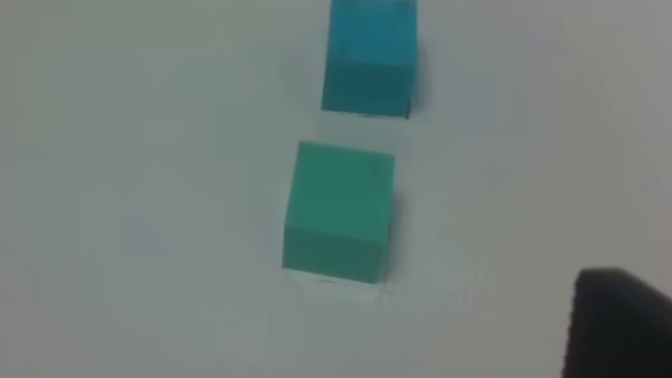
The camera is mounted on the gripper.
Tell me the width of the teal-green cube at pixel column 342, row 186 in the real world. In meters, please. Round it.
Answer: 0.04 m.
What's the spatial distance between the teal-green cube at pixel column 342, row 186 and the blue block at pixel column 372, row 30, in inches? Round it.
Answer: 3 in.
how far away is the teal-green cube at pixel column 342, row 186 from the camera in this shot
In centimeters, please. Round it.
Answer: 36 cm.
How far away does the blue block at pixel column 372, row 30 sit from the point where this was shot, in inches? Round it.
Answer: 16 in.
